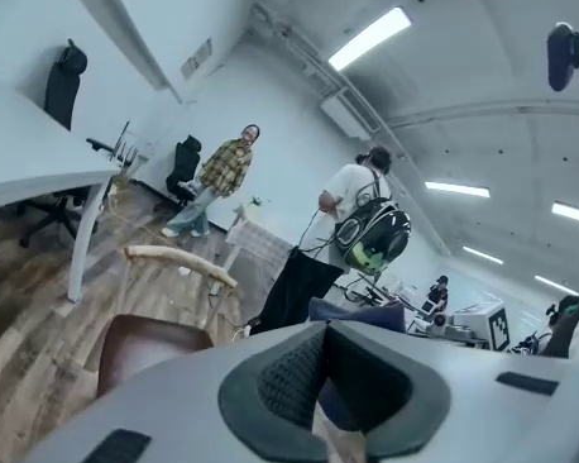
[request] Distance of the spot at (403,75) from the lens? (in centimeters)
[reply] 187.9 cm.
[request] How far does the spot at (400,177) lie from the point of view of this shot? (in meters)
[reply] 3.596 m.
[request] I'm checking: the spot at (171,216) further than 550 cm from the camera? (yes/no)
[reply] No.
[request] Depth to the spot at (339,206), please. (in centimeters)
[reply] 112.7 cm.
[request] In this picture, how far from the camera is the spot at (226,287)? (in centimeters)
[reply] 69.6 cm.
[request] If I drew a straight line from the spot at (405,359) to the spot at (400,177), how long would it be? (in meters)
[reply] 4.405 m.
